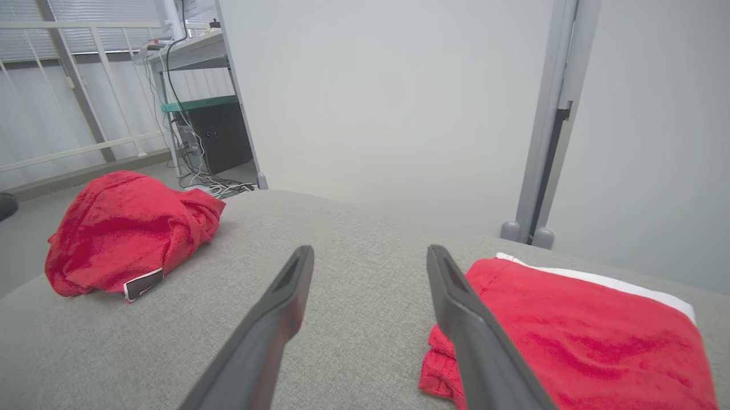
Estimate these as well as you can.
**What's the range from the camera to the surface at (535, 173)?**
approx. 23.2in

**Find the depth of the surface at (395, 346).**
approx. 8.5in

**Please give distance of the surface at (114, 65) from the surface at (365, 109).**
approx. 95.1in

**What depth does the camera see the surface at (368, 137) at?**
approx. 31.0in

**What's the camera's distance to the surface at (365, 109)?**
approx. 29.6in

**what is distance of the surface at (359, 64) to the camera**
approx. 28.0in

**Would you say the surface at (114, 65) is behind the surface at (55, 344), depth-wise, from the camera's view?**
yes

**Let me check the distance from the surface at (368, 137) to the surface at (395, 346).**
approx. 26.2in

